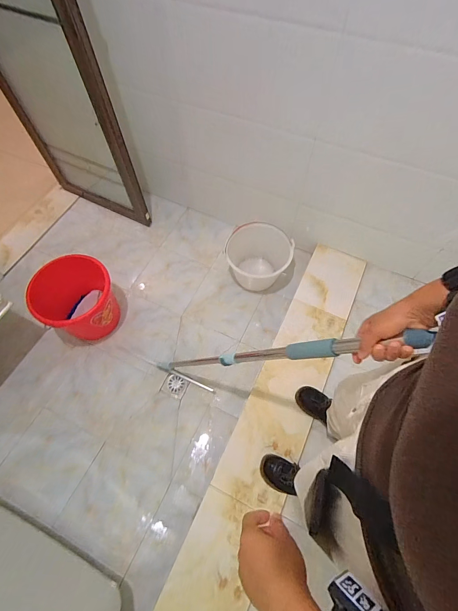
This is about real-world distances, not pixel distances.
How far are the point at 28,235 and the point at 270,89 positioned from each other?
1.352 m

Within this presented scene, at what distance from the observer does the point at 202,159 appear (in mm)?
1331

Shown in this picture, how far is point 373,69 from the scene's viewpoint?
0.866 m

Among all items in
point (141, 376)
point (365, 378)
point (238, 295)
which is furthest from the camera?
point (238, 295)

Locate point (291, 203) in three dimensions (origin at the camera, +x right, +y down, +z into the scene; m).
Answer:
(0.273, -0.447, 1.334)

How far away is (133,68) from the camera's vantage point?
1186mm

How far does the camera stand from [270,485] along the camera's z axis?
3.359 feet

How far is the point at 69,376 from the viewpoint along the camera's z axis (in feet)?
4.115

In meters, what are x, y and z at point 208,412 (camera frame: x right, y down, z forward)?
(-0.085, 0.438, 1.242)

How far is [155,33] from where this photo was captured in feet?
3.590

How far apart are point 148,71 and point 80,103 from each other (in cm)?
30.4

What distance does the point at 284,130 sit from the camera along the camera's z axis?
109.3 centimetres

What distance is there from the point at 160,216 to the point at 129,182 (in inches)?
11.11

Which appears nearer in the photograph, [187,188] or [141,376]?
[141,376]

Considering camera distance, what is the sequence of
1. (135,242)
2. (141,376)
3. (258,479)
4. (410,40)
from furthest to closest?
1. (135,242)
2. (141,376)
3. (258,479)
4. (410,40)

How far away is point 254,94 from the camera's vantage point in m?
1.051

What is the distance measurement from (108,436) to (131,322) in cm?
48.3

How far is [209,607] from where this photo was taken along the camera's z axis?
902 millimetres

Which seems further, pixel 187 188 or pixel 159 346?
pixel 187 188

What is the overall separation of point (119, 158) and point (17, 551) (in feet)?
4.781

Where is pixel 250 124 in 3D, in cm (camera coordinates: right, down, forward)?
(7.9, -67.0, 112.3)

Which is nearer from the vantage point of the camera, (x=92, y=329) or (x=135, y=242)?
(x=92, y=329)

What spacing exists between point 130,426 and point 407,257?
1.348 meters
